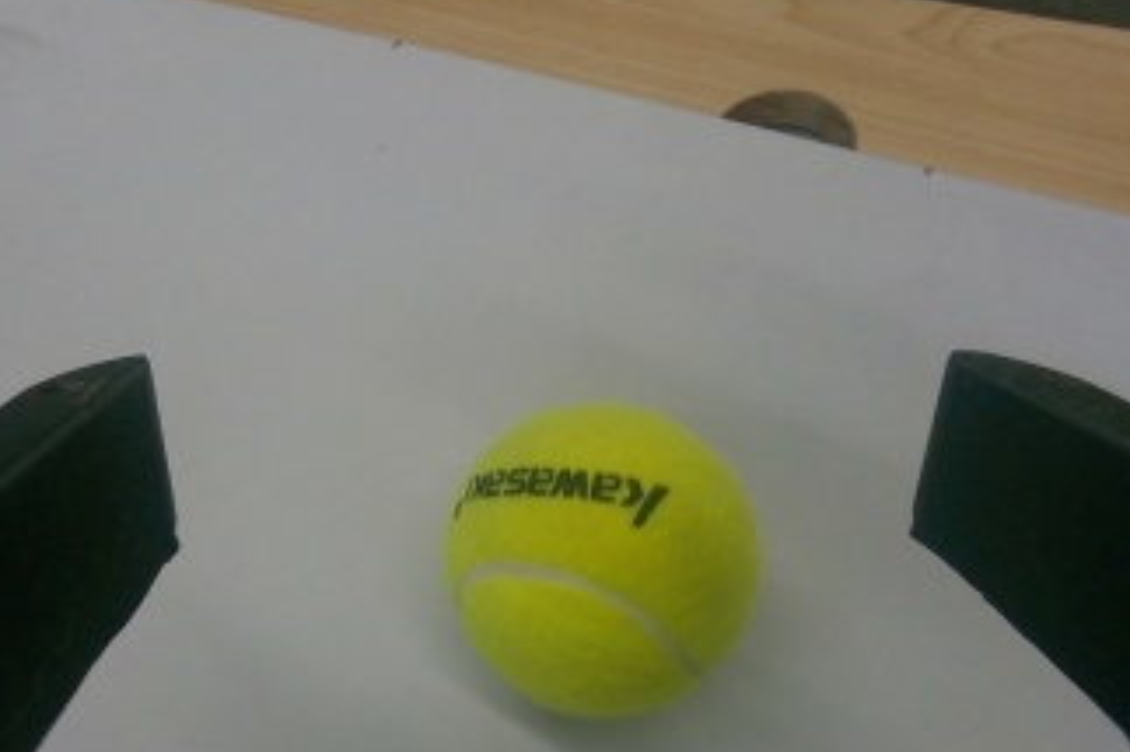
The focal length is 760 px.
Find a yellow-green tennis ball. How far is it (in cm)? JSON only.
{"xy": [606, 557], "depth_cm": 13.6}
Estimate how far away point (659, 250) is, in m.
0.240
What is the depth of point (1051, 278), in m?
0.209
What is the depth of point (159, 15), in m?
0.351
